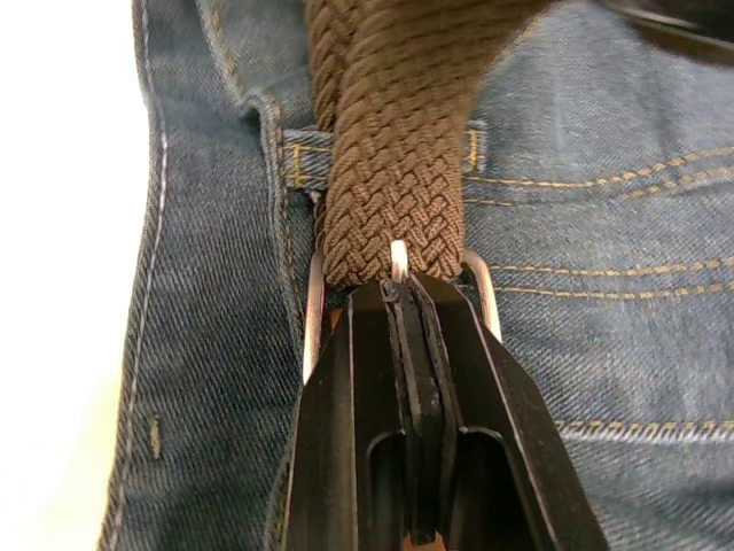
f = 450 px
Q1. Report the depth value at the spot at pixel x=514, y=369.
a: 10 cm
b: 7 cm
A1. b

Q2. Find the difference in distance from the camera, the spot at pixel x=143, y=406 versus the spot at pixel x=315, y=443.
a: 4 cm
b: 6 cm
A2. a

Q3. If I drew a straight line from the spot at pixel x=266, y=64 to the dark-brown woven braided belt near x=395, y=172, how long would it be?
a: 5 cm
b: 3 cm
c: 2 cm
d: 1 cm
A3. a

